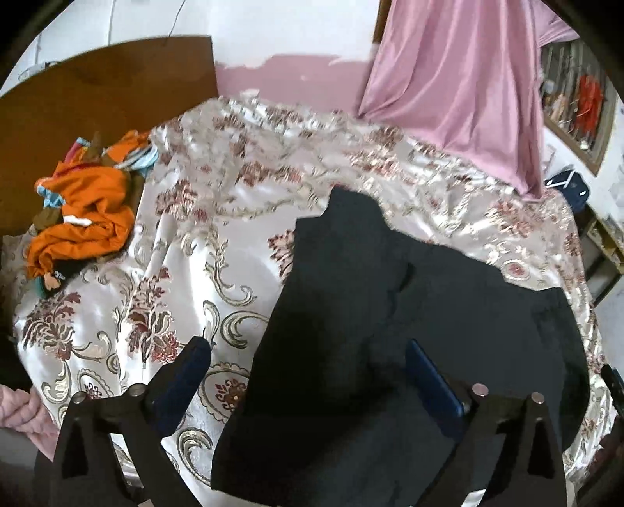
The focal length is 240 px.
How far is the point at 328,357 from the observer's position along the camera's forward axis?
0.141 meters

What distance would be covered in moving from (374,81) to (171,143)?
0.873 m

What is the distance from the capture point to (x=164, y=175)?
0.529 meters

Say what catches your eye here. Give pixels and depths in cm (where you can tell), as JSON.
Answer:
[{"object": "pink curtain", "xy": [460, 85]}, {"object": "brown headboard", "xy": [98, 101]}, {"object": "large dark garment", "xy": [351, 292], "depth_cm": 16.4}, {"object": "floral satin bedspread", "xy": [187, 241], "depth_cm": 31.1}]

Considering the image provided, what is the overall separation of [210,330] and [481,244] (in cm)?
58.0

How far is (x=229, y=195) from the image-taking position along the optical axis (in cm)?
38.8

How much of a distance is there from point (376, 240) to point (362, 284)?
50mm

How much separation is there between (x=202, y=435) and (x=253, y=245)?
0.224 metres

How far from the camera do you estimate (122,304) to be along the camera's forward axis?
29.8cm

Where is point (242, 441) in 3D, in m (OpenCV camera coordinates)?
(-0.041, 0.106, 0.121)

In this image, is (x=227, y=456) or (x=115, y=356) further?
(x=115, y=356)

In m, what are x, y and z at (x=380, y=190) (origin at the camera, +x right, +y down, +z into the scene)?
(0.149, -0.168, 0.462)

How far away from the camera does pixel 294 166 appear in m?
0.469

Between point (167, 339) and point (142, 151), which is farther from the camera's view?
point (142, 151)

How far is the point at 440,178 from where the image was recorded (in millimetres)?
572

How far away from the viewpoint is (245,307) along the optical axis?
244 mm

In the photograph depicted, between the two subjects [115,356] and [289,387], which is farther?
[115,356]

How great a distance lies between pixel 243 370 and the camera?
8.34 inches
